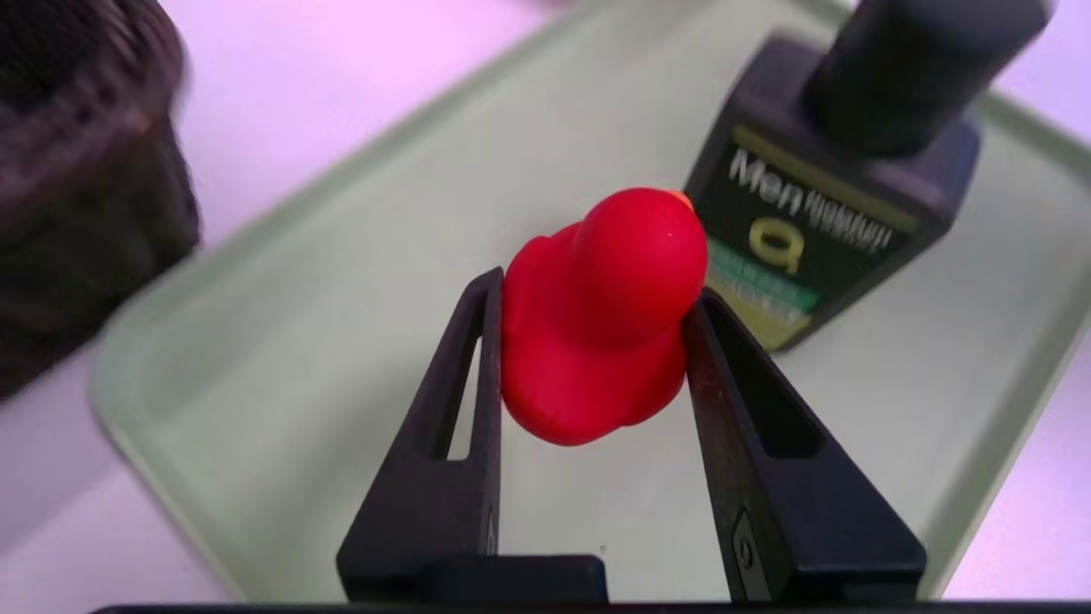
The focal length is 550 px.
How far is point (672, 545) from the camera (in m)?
0.182
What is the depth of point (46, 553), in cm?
17.2
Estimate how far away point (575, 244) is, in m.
0.099
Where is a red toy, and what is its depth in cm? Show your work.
Location: (597, 315)
Opposite edges: (603, 436), (606, 198)
Apparent size = √((606 - 603)² + (436 - 198)²) = 238 px
Physical size ≈ 4.6 cm
Depth = focal length · physical size / apparent size = 550 · 4.6 / 238 = 10.6 cm
